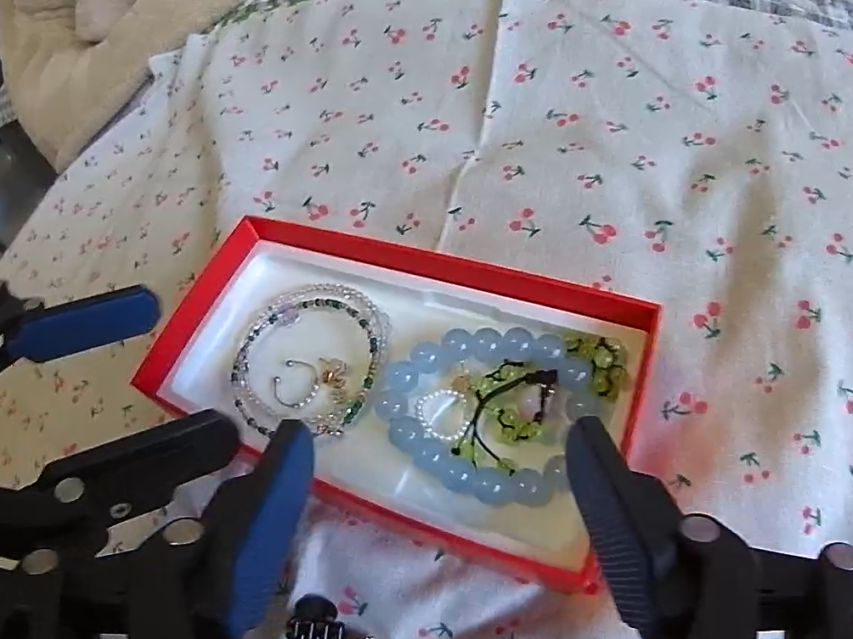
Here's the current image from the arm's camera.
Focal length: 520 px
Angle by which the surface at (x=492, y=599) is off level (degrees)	0 deg
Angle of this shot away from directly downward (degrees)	32 deg
